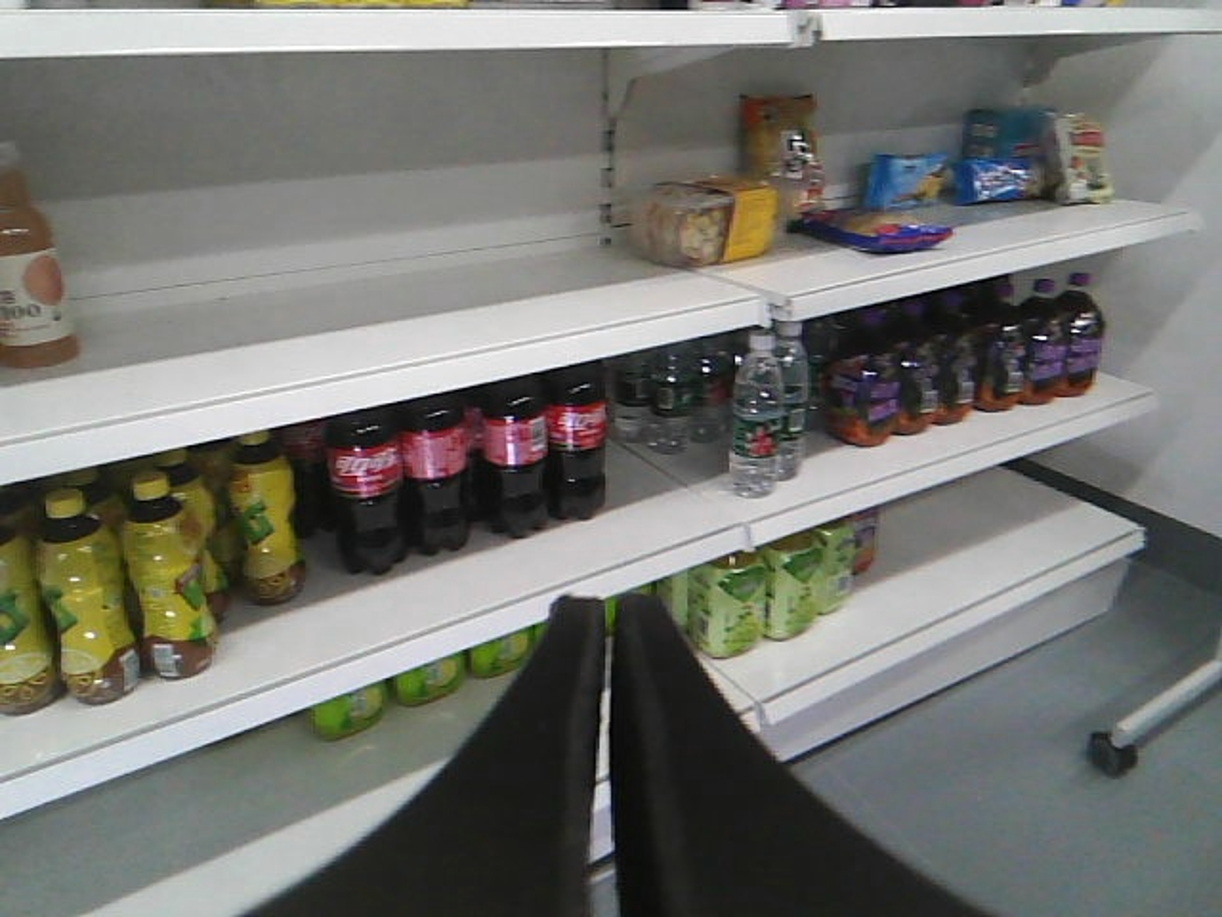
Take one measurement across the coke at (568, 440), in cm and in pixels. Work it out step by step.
Physical size ≈ 6.9 cm
Edge pixels: (548, 440), (604, 440)
Size in pixels = 604 - 548 = 56 px
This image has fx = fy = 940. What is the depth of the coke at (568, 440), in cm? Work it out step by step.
Depth = focal length · physical size / size in pixels = 940 · 6.9 / 56 = 115.8 cm
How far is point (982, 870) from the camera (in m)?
1.24
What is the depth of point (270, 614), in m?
1.01
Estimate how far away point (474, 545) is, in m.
1.14
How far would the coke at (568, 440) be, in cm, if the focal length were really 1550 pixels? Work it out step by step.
Depth = focal length · physical size / size in pixels = 1550 · 6.9 / 56 = 191.0 cm
